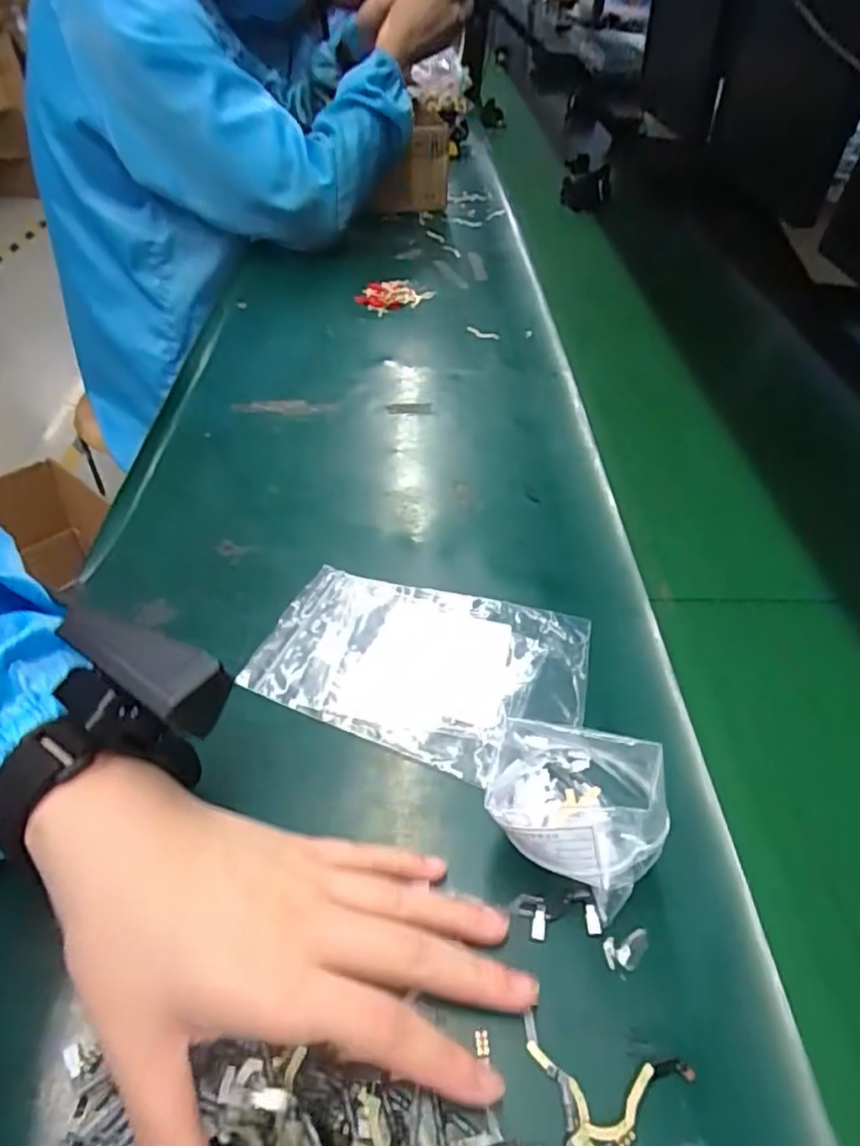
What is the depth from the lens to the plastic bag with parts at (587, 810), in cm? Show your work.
Edges: (606, 732), (606, 926)
Actual size across the view ≈ 8.2 cm
Apparent size = 926 - 732 = 194 px
Focal length ≈ 640 px
Distance = focal length * actual size / apparent size = 640 * 8.2 / 194 = 27.1 cm
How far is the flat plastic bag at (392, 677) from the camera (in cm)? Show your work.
Edges: (252, 655), (582, 724)
Actual size across the view ≈ 19.0 cm
Apparent size = sqrt((582 - 252)^2 + (724 - 655)^2) = 337 px
Distance = focal length * actual size / apparent size = 640 * 19.0 / 337 = 36.1 cm
